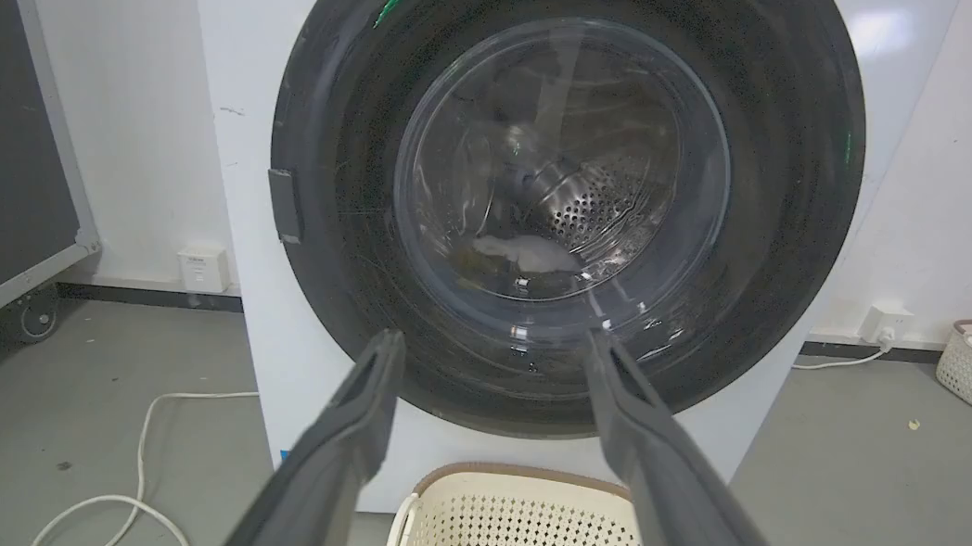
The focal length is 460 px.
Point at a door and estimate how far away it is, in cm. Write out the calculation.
Pixel: (336, 299)
Edges: (274, 218), (852, 218)
Size in the image = 852 - 274 = 578 px
Actual size ≈ 48.9 cm
Distance from the camera = focal length × actual size / size in the image = 460 × 48.9 / 578 = 38.9 cm
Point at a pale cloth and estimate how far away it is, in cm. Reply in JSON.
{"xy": [526, 255], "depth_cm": 48.5}
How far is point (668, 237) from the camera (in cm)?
46.8
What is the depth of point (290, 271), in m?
0.440
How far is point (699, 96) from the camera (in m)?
0.373
